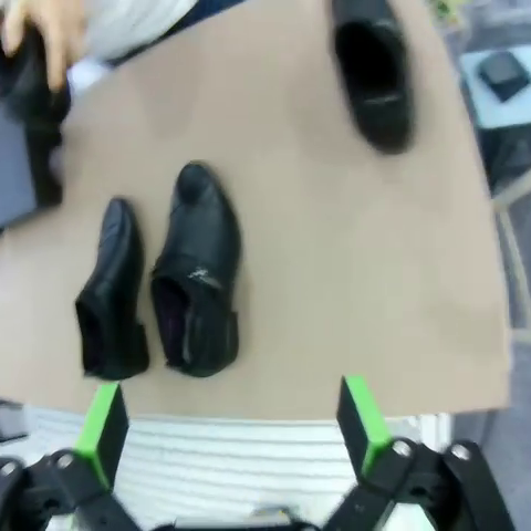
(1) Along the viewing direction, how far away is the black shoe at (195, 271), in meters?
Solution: 0.456
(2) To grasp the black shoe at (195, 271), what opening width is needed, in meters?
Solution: 0.100
